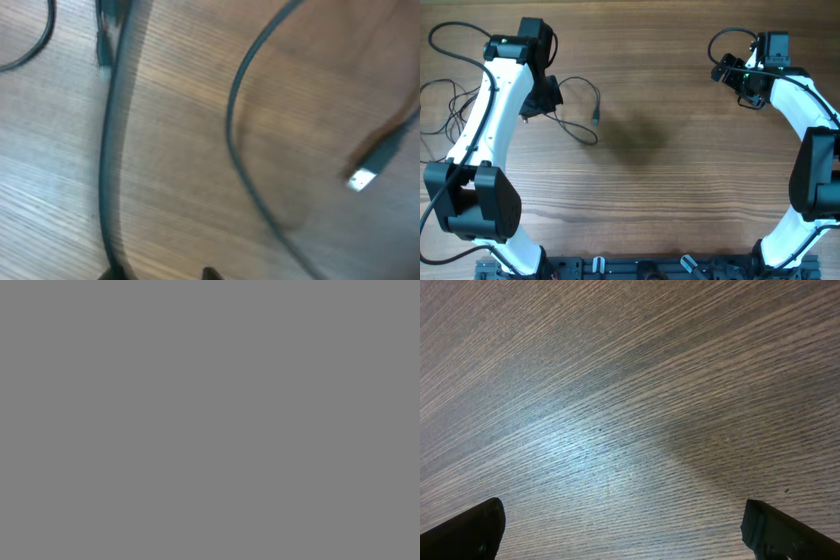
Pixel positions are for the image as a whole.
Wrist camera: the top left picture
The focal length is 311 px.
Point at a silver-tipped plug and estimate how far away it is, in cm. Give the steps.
Location: (361, 178)
Opposite edges: (352, 186), (369, 171)
Apparent span = sqrt((369 - 352)^2 + (186 - 171)^2) = 23 px
Physical span: about 1.5 cm
Depth = focal length * physical span / apparent span = 311 * 1.5 / 23 = 20.3 cm
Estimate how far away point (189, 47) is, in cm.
20.0
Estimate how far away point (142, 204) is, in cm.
24.3
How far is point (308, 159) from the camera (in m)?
0.212
